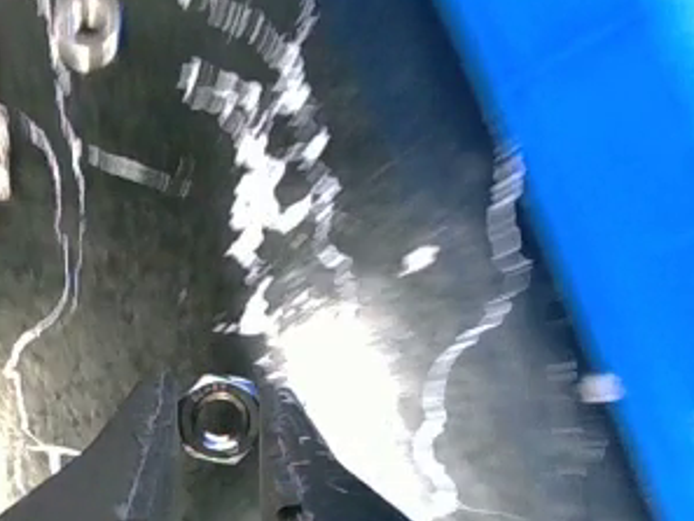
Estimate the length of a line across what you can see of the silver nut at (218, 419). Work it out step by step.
Actual size ≈ 1.4 cm
Edges: (218, 377), (218, 461)
Apparent size = 461 - 377 = 84 px
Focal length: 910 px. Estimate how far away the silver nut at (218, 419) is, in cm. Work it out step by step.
Depth = focal length × actual size / apparent size = 910 × 1.4 / 84 = 15.2 cm
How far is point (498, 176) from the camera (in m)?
0.194
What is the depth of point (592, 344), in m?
0.194
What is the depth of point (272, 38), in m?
0.191
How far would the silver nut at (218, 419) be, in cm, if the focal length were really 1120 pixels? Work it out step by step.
Depth = focal length × actual size / apparent size = 1120 × 1.4 / 84 = 18.7 cm
